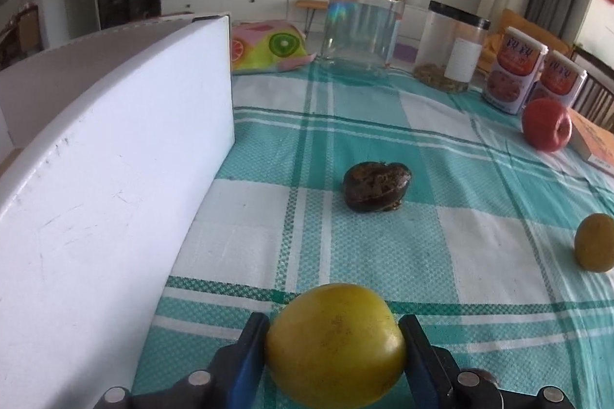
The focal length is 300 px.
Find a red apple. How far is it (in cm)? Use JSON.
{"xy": [547, 124], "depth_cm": 26.3}
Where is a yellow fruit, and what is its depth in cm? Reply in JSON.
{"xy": [336, 347], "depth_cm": 9.1}
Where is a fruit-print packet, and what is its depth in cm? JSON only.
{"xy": [268, 45], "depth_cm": 28.3}
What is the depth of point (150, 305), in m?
0.125
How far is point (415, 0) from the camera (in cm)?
186.8
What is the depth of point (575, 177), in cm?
28.2
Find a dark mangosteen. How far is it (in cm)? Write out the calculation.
Pixel: (377, 187)
Endpoints: (342, 187), (408, 187)
Span in the image = 408 - 342 = 66 px
Actual span: about 4.1 cm
Distance from the camera = focal length * actual span / span in the image = 300 * 4.1 / 66 = 18.6 cm
